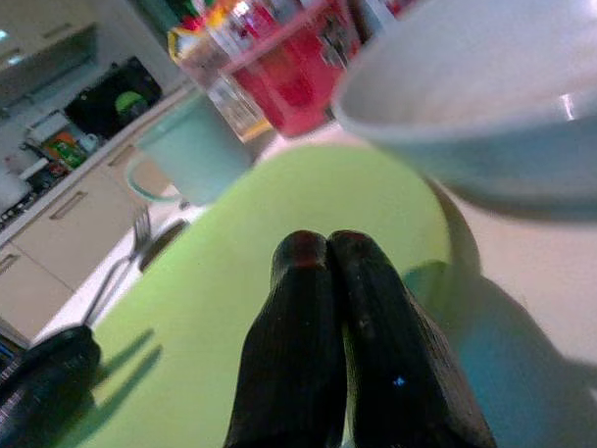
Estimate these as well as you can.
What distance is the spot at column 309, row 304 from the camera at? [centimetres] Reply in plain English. The spot at column 309, row 304 lies at roughly 6.8 cm from the camera.
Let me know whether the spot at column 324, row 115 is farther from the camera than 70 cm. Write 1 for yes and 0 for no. 0
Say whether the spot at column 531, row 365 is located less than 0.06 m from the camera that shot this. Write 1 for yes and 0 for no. 0
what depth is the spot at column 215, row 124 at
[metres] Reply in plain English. From the lens, the spot at column 215, row 124 is about 0.352 m away.
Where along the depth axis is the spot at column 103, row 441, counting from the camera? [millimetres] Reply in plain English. Relative to the camera, the spot at column 103, row 441 sits at a depth of 176 mm.
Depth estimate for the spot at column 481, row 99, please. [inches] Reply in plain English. The spot at column 481, row 99 lies at roughly 7.1 in from the camera.
